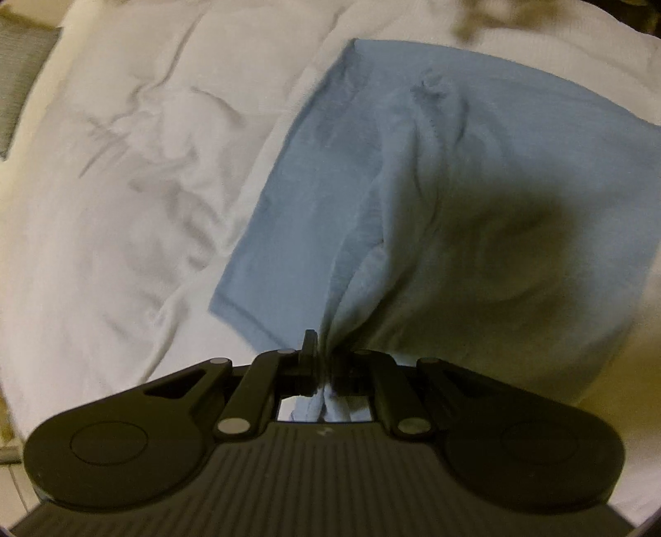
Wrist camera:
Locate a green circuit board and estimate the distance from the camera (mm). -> I can't see the green circuit board here.
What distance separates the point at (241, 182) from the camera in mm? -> 265 millimetres
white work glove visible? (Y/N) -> N
